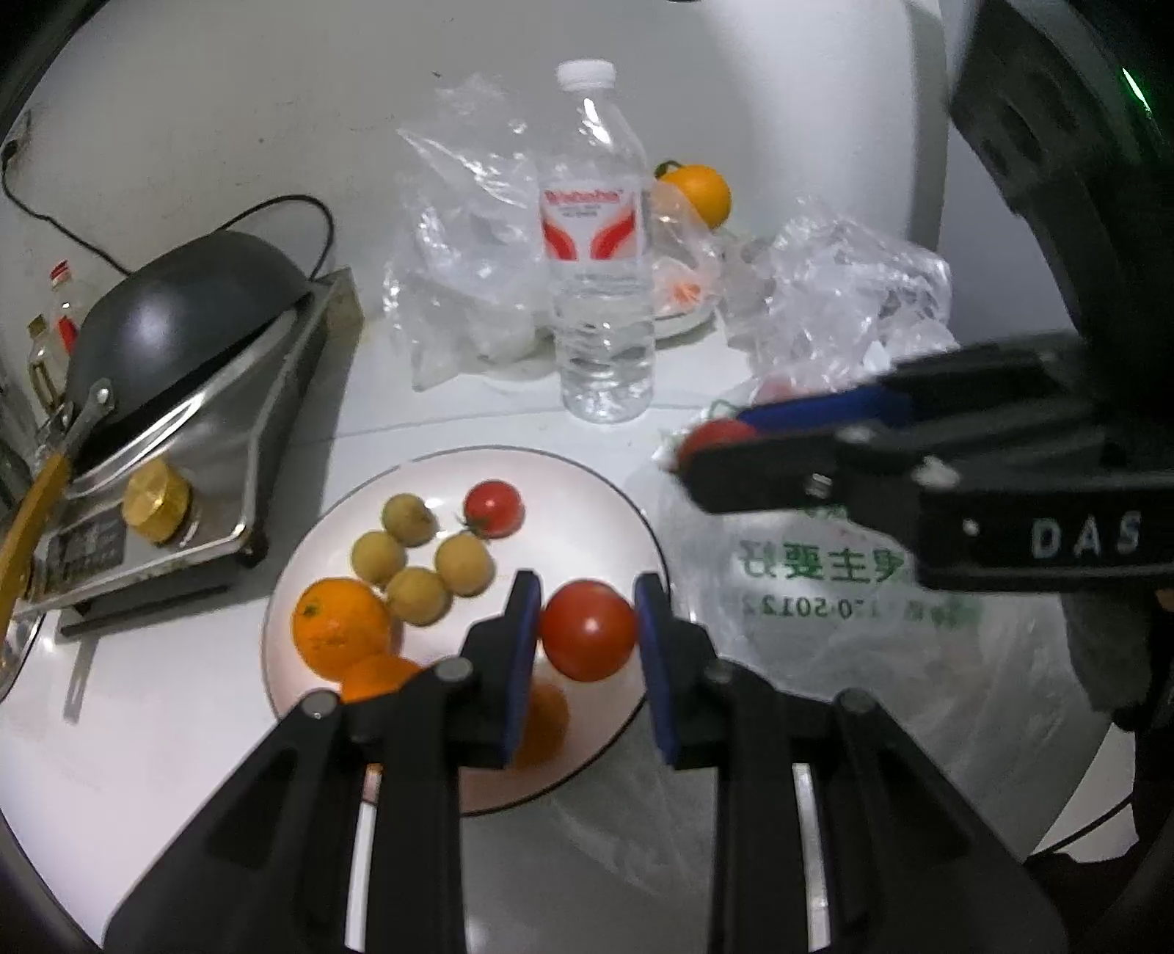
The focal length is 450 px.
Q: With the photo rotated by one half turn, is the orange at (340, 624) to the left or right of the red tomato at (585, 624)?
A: right
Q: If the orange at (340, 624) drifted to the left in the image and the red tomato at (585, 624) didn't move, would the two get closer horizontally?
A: no
